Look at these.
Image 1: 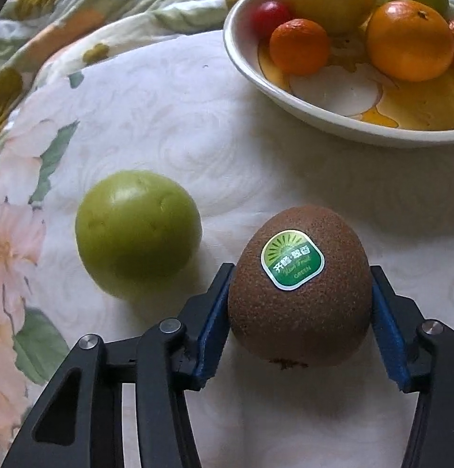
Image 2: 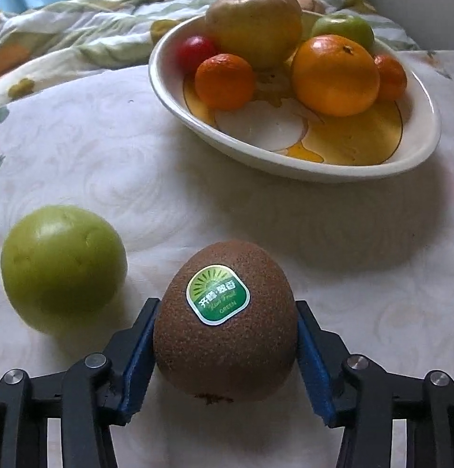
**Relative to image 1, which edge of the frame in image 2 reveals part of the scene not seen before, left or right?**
right

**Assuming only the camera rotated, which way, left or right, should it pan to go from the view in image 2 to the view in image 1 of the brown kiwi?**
left

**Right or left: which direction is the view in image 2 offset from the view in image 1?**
right

